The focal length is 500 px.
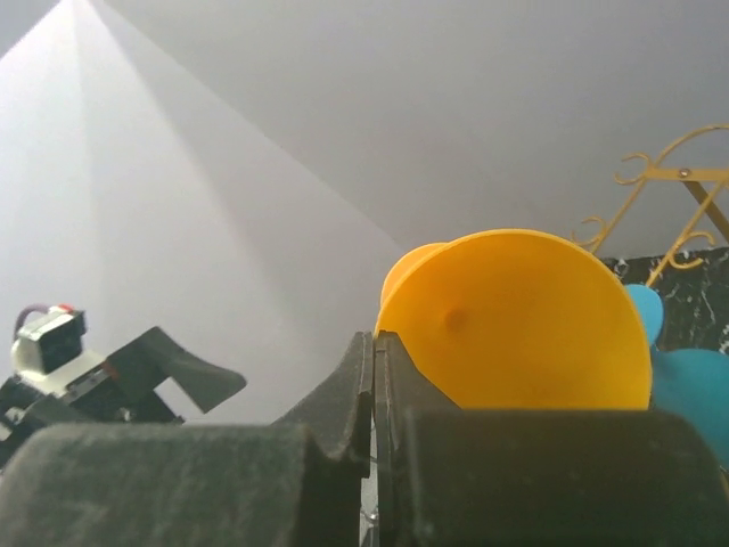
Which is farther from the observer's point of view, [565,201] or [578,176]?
[565,201]

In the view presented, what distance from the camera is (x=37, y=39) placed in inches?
32.16

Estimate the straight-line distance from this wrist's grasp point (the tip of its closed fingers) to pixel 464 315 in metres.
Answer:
0.038

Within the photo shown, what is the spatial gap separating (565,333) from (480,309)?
28 mm

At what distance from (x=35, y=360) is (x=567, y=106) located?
65.8 cm

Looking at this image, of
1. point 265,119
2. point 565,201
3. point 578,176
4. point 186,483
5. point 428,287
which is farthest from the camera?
point 265,119

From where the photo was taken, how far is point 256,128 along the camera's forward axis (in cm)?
100.9

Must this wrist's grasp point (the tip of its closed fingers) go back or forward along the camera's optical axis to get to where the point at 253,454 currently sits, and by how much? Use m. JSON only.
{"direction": "back", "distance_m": 0.116}

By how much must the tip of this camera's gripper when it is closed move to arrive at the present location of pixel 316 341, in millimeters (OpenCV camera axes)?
(-98, 122, 885)

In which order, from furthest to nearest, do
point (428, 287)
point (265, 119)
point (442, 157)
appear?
1. point (265, 119)
2. point (442, 157)
3. point (428, 287)

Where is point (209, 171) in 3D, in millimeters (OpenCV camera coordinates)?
(-294, -193, 948)

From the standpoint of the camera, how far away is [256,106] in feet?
3.137

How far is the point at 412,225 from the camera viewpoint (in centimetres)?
105.6

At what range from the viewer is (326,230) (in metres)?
1.071

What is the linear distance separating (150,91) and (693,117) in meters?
0.859

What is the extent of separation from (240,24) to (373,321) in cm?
63.5

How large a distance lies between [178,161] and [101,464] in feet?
3.179

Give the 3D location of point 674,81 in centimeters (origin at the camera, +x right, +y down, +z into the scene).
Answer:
(35.4, -21.9, 54.6)

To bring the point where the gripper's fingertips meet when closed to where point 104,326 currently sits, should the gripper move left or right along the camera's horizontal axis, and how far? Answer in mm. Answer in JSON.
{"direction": "left", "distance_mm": 429}

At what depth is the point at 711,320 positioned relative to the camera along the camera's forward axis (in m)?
0.658

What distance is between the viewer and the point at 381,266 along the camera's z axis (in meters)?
1.138

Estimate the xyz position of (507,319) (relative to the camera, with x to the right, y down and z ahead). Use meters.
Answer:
(0.047, 0.015, 0.160)

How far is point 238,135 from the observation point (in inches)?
38.84

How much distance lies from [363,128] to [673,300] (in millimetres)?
570

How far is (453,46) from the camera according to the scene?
645 millimetres

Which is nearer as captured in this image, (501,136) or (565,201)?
(501,136)

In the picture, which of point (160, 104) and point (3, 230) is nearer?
point (3, 230)
